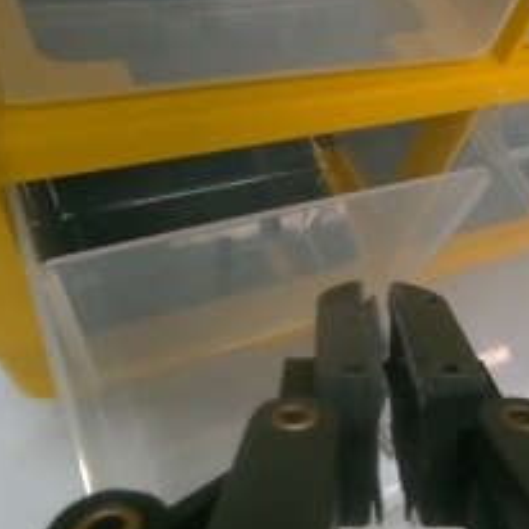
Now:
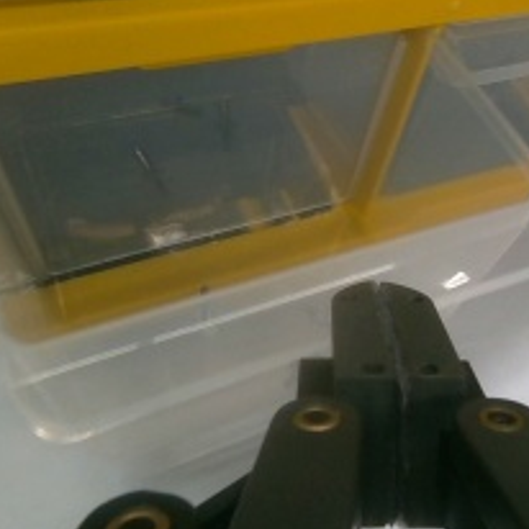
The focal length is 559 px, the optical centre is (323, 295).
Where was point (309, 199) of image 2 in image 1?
[337, 253]
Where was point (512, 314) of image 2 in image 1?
[525, 362]
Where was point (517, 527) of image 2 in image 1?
on the gripper
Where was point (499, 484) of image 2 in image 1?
on the gripper
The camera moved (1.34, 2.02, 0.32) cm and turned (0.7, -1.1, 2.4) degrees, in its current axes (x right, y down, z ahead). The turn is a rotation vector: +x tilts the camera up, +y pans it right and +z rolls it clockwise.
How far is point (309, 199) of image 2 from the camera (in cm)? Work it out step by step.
Same point in image 1: (337, 253)
Lens distortion: small
Corrected for the turn = (337, 253) rotated by (-0.7, 1.1, -2.4) degrees = (346, 259)
Disparity in y = 259 - 199 = 60 px
Pixels from centre = 259 - 295 = -36 px
Depth = (focal length × move down - pixels from centre × move ahead) / disparity = (559 × 2.02 - (-36) × 0.32) / 60 = (1129.18 - (-11.52)) / 60 = 1140.7 / 60 = 19.0 cm
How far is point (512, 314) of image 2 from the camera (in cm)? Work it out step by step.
Same point in image 1: (525, 362)
Lens distortion: small
Corrected for the turn = (525, 362) rotated by (-0.7, 1.1, -2.4) degrees = (540, 361)
Disparity in y = 361 - 314 = 47 px
Pixels from centre = 361 - 295 = 66 px
Depth = (focal length × move down - pixels from centre × move ahead) / disparity = (559 × 2.02 - 66 × 0.32) / 47 = (1129.18 - 21.12) / 47 = 1108.06 / 47 = 23.6 cm
